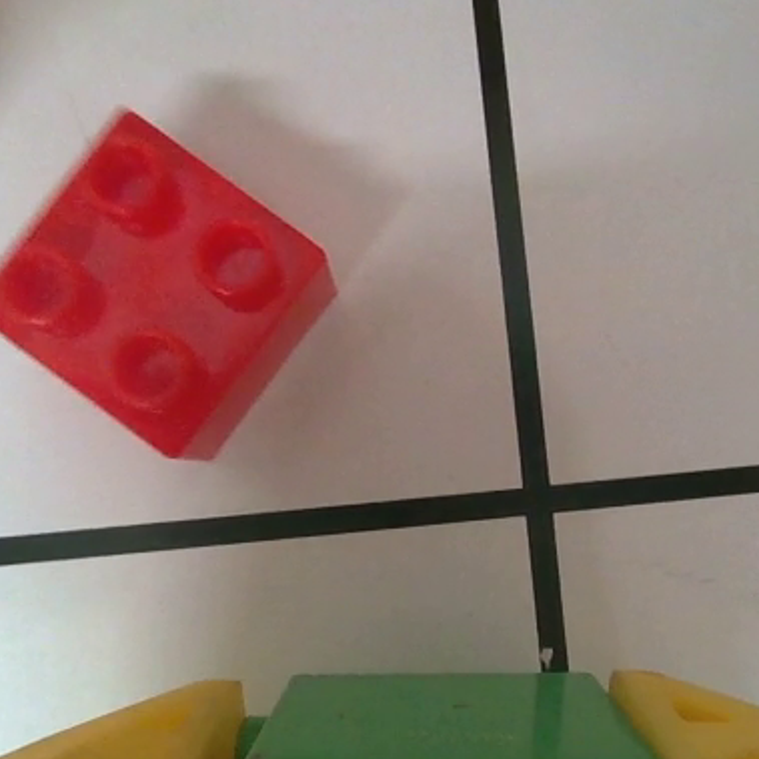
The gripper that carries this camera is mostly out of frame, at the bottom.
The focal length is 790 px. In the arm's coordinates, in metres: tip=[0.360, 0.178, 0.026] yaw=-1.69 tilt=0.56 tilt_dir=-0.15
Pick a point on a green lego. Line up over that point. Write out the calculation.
Green lego: at (459, 745)
Going straight down, the gripper lands at: (425, 725)
Offset right in the picture ≈ 0.003 m
Offset up in the picture ≈ 0.003 m
Picture right, in the arm's axes = (cos(yaw), sin(yaw)) = (cos(-1.69), sin(-1.69)) = (-0.119, -0.993)
Picture up, in the arm's axes = (-sin(yaw), cos(yaw)) = (0.993, -0.119)
Move = offset right × picture right + offset up × picture up = 0.003 × (-0.119, -0.993) + 0.003 × (0.993, -0.119) = (0.003, -0.003) m
New position = tip + move = (0.360, 0.178) + (0.003, -0.003) = (0.363, 0.175) m
Distance to move = √(0.003² + (-0.003)²) = 0.004 m
Lined up to begin with (within 0.02 m)? 0.004 < 0.02, so yes
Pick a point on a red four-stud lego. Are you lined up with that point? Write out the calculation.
Red four-stud lego: at (149, 285)
Going straight down, the gripper lands at: (425, 725)
Offset right in the picture ≈ -0.031 m
Offset up in the picture ≈ 0.053 m
Picture right, in the arm's axes = (cos(yaw), sin(yaw)) = (cos(-1.69), sin(-1.69)) = (-0.119, -0.993)
Picture up, in the arm's axes = (-sin(yaw), cos(yaw)) = (0.993, -0.119)
Move = offset right × picture right + offset up × picture up = -0.031 × (-0.119, -0.993) + 0.053 × (0.993, -0.119) = (0.056, 0.024) m
New position = tip + move = (0.360, 0.178) + (0.056, 0.024) = (0.416, 0.202) m
Distance to move = √(0.056² + 0.024²) = 0.061 m
Lined up (within 0.02 m)? 0.061 ≥ 0.02, so no
